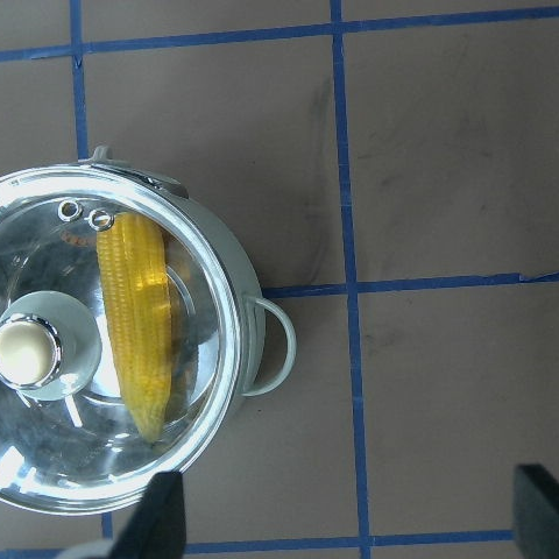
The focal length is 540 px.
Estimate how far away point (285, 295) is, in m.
0.49
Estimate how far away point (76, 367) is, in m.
0.33
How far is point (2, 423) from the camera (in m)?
0.40
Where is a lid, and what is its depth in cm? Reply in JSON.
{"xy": [46, 466], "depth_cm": 39.5}
